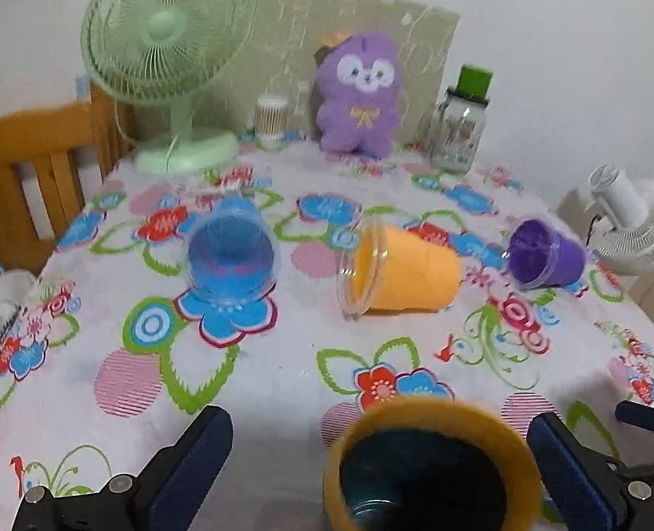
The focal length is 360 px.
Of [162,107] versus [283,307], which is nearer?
[283,307]

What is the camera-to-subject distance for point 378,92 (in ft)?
1.678

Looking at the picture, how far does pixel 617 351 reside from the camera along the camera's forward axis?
265mm

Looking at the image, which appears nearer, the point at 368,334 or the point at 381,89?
the point at 368,334

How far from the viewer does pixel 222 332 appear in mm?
255

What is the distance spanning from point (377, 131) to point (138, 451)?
20.63 inches

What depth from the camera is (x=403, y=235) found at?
257 millimetres

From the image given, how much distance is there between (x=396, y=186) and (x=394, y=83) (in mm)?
194

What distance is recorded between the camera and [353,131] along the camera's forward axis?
53.2 cm

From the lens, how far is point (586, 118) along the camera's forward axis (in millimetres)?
644

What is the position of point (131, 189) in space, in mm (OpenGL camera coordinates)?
(-269, 109, -426)

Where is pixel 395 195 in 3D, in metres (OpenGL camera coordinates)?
(0.088, 0.093, -0.459)

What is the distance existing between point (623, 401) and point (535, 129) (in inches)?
26.20

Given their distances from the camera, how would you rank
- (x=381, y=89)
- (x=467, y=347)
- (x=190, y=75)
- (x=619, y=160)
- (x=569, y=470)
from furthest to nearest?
(x=619, y=160) > (x=381, y=89) > (x=190, y=75) > (x=467, y=347) > (x=569, y=470)

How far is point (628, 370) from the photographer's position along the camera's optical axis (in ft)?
0.808

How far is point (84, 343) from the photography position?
0.229m

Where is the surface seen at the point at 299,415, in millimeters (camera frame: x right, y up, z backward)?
(-19, -93, -207)

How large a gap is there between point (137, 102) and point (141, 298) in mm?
273

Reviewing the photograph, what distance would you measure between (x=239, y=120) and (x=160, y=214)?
0.301 metres

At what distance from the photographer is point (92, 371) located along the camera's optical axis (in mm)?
212

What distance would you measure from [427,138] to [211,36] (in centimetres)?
42.7

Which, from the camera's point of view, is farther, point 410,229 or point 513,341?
point 410,229

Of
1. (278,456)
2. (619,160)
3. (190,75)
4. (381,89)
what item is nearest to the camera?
(278,456)
